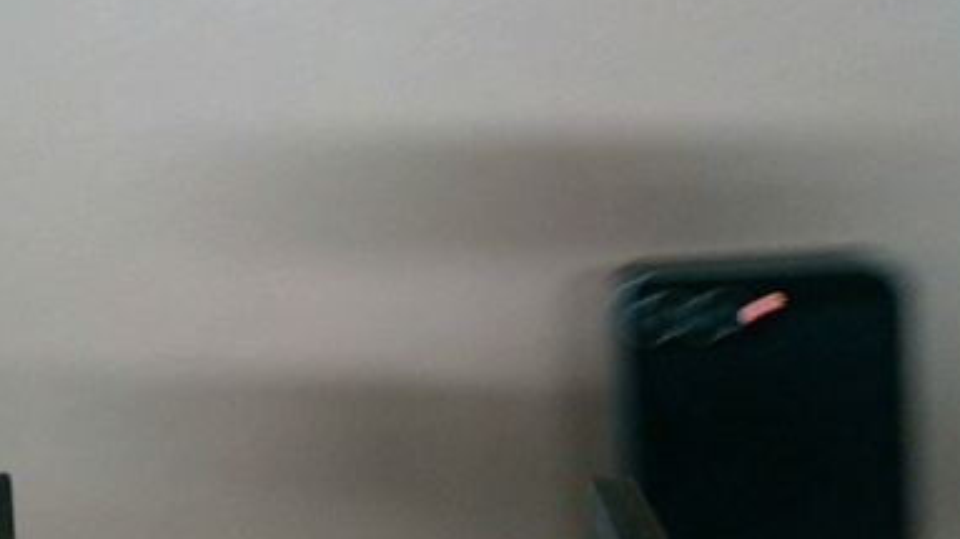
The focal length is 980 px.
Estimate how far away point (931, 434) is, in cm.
24.9
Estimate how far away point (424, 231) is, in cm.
25.5
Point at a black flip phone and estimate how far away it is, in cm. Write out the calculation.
Location: (760, 427)
Edges: (614, 423), (902, 412)
Size in the image = √((902 − 614)² + (423 − 412)²) = 288 px
Physical size ≈ 6.2 cm
Depth = focal length × physical size / size in the image = 980 × 6.2 / 288 = 21.1 cm
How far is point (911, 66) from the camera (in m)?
0.24
